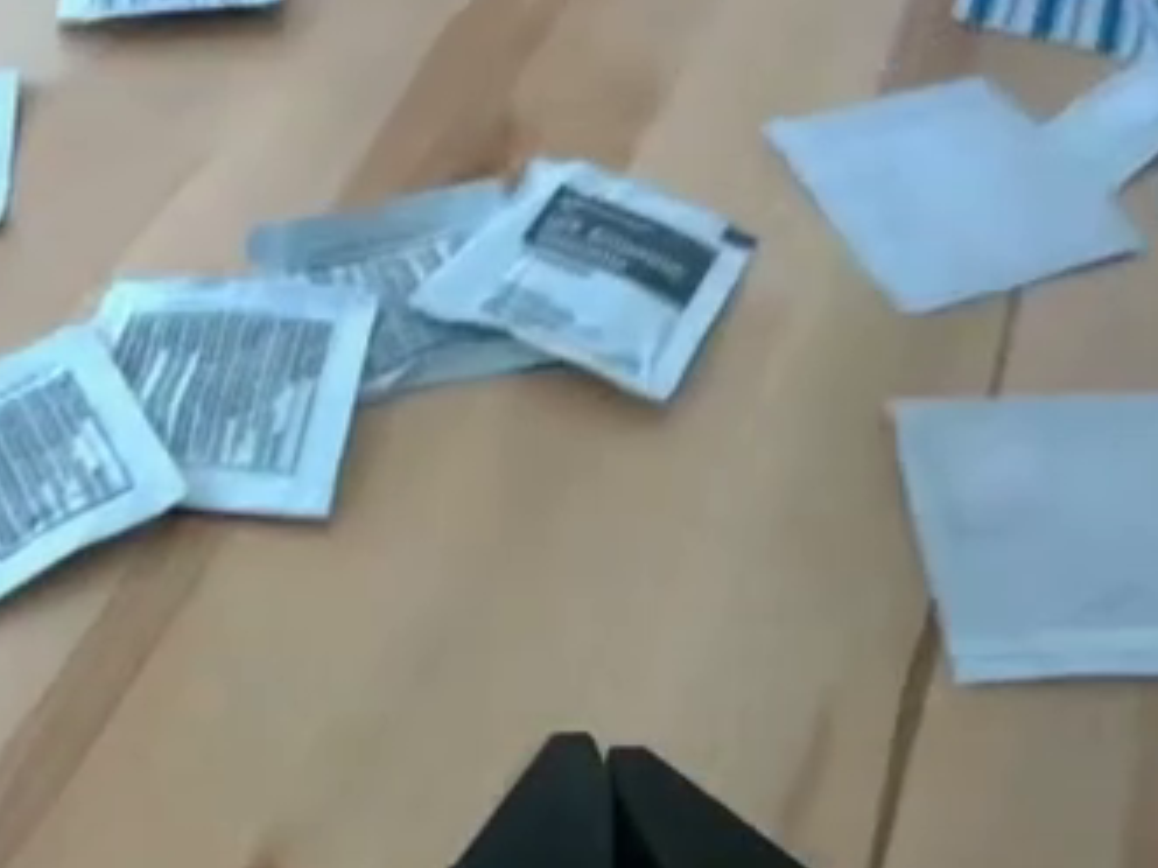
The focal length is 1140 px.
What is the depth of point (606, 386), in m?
0.216
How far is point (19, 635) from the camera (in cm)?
18.6
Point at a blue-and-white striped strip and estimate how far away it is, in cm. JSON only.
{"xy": [1044, 12], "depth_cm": 28.1}
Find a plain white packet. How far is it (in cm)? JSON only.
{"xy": [1107, 565], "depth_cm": 19.6}
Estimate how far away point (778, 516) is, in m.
0.201
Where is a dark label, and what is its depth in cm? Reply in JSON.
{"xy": [599, 236], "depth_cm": 23.1}
